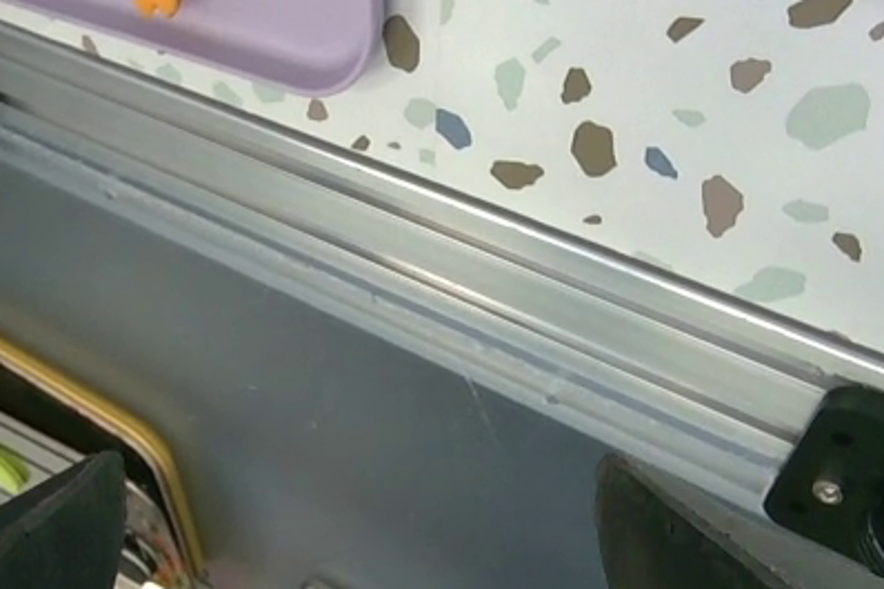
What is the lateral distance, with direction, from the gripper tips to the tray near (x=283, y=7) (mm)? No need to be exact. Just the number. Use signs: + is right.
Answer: -27
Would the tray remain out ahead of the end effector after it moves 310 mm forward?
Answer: no
